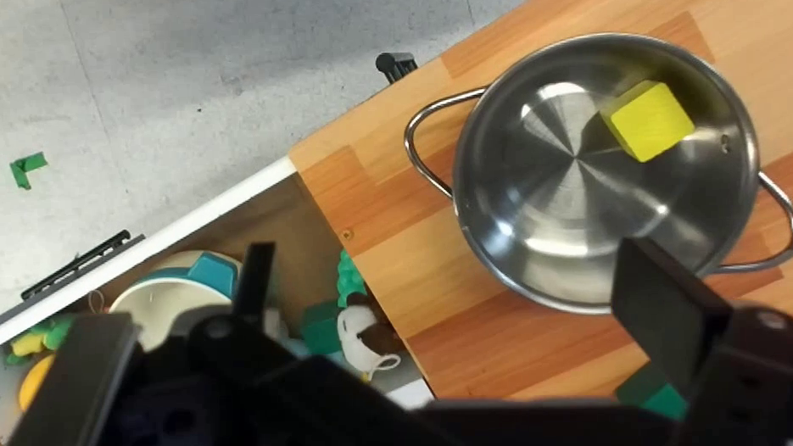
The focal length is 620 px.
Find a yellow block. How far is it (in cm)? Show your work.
Position in the image: (650, 121)
Opposite edges: (628, 92), (668, 148)
Size in the image = √((668 − 628)² + (148 − 92)²) = 69 px
Actual size ≈ 3.5 cm
Distance = focal length × actual size ÷ size in the image = 620 × 3.5 ÷ 69 = 31.4 cm
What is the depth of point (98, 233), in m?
1.098
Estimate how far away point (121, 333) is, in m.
0.109
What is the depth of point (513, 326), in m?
0.389
